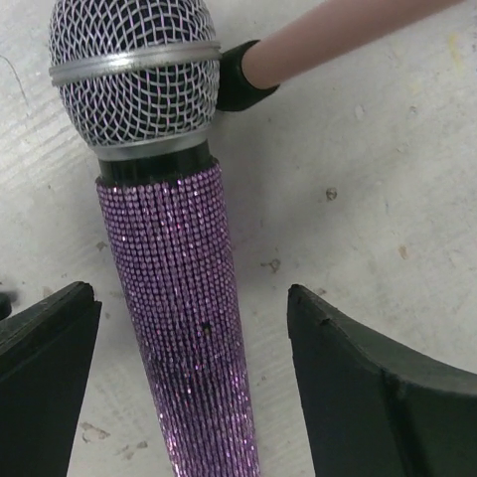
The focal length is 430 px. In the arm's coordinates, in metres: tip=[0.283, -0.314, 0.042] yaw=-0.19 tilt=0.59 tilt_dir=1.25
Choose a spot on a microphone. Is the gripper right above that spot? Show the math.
Microphone: pixel (134, 49)
Spot straight below the gripper: (189, 292)
Offset right in the picture ≈ -0.013 m
Offset up in the picture ≈ 0.075 m
Picture right, in the arm's axes = (cos(yaw), sin(yaw)) = (cos(-0.19), sin(-0.19)) = (0.982, -0.189)
Picture up, in the arm's axes = (-sin(yaw), cos(yaw)) = (0.189, 0.982)
Move = offset right · picture right + offset up · picture up = -0.013 · (0.982, -0.189) + 0.075 · (0.189, 0.982) = (0.001, 0.076) m
New position = tip + move = (0.283, -0.314) + (0.001, 0.076) = (0.284, -0.238) m
Length of the move = √(0.001² + 0.076²) = 0.076 m
Lined up (within 0.02 m)? 0.076 ≥ 0.02, so no
